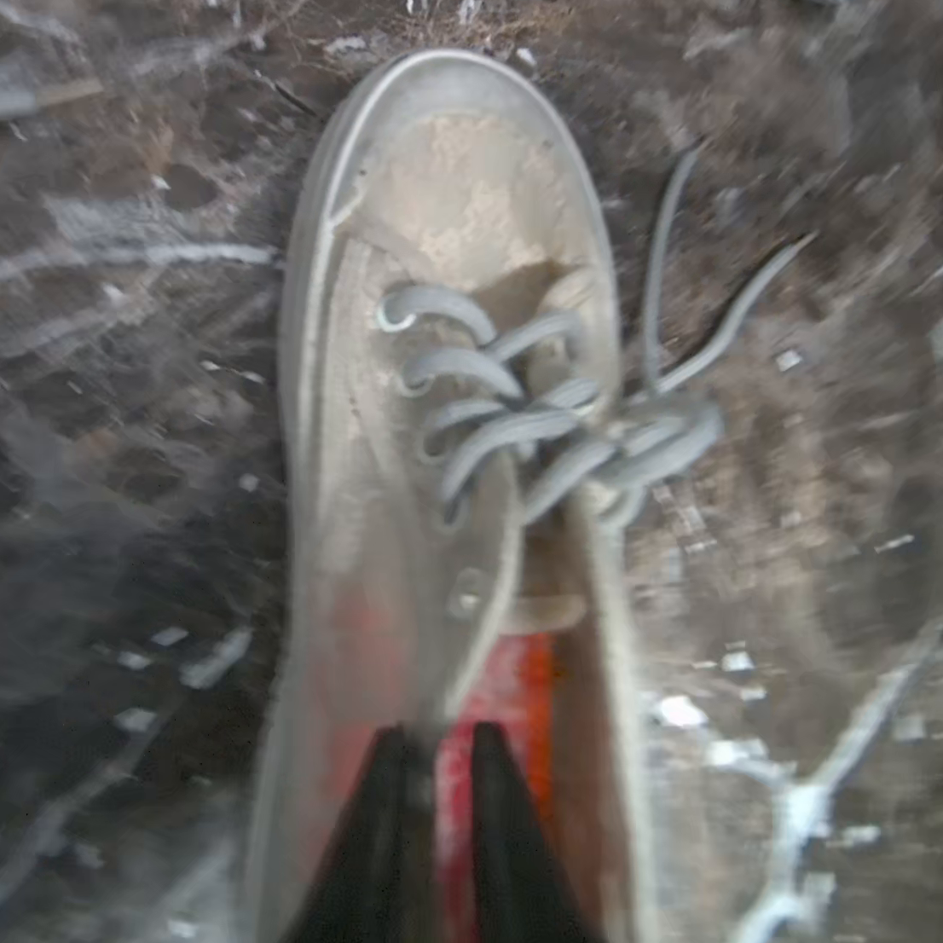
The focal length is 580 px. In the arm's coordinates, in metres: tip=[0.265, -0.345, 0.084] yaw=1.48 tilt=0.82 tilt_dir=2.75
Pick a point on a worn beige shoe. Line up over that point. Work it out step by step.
Worn beige shoe: pixel (468, 193)
Spot straight below the gripper: (430, 748)
Error right in the image ≈ 0.019 m
Error up in the image ≈ 0.123 m
Image right, in the arm's axes = (cos(yaw), sin(yaw)) = (cos(1.48), sin(1.48)) = (0.091, 0.996)
Image up, in the arm's axes = (-sin(yaw), cos(yaw)) = (-0.996, 0.091)
Move = error right × image right + error up × image up = 0.019 × (0.091, 0.996) + 0.123 × (-0.996, 0.091) = (-0.121, 0.030) m
New position = tip + move = (0.265, -0.345) + (-0.121, 0.030) = (0.144, -0.315) m
Distance to move = √((-0.121)² + 0.030²) = 0.125 m
Lined up already (within 0.02 m)? 0.125 ≥ 0.02, so no
